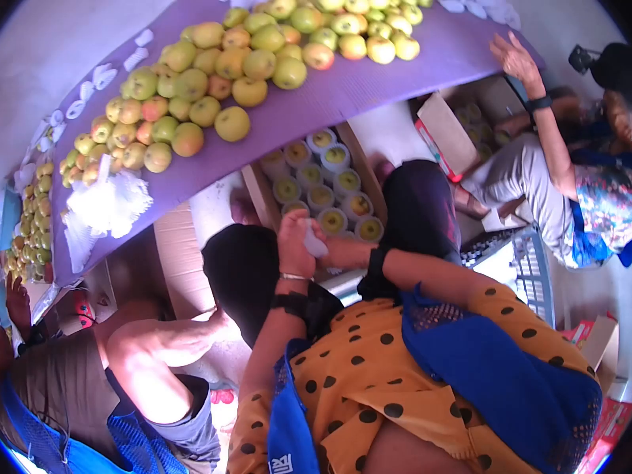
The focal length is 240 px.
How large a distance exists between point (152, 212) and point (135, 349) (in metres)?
0.28

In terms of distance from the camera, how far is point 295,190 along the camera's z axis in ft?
2.45

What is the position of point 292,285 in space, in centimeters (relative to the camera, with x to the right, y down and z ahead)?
(-3.8, 7.9, 39.0)

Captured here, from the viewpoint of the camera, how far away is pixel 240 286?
1.414 ft

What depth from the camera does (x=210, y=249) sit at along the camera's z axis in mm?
418

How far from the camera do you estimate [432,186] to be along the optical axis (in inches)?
15.04

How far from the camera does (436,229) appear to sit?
0.37m

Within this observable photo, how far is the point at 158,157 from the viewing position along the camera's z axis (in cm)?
38.0

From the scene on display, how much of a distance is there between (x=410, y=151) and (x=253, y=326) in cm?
80.0

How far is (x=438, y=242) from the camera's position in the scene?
36.7 cm

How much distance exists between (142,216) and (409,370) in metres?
0.53

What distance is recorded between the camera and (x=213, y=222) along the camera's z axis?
2.847 feet

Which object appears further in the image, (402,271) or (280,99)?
(280,99)

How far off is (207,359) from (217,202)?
63.0 centimetres

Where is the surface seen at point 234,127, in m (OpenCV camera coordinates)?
(-0.141, -0.192, 0.378)

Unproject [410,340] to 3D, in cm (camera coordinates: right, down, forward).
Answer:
(9.8, 10.6, 22.1)

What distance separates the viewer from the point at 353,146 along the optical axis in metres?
0.61

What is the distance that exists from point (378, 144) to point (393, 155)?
0.07 m

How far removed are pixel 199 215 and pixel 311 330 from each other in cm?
68.8
